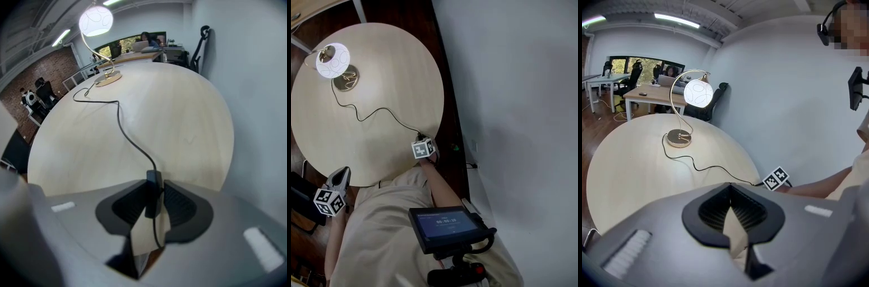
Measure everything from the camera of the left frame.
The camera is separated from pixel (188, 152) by 0.13 meters.
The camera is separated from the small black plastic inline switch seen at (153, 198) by 0.10 meters.
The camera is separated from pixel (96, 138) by 0.19 meters.
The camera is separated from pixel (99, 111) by 0.24 meters.
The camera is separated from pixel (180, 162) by 0.12 meters.
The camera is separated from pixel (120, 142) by 0.17 meters.
